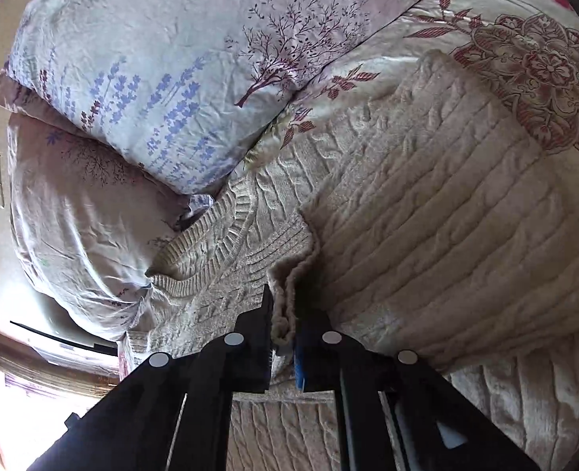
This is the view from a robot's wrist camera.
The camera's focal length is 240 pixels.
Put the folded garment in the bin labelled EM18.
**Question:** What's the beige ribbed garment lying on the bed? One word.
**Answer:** Sweater

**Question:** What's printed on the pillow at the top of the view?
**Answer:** It has blue floral sprigs and a dark red branching tree design.

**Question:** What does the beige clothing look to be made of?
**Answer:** It looks like a soft knitted fabric.

**Question:** Judge whether the surface at (x=122, y=234) lies more than 10 centimetres away from the camera.
**Answer:** yes

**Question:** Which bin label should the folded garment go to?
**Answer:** Bin EM18

**Question:** depth from camera for the surface at (x=319, y=84)
(in centimeters)
**Answer:** roughly 18.3 centimetres

**Question:** How far away from the viewer does the spot at (x=283, y=289) sit (centimeters)?
**Answer:** roughly 10.9 centimetres

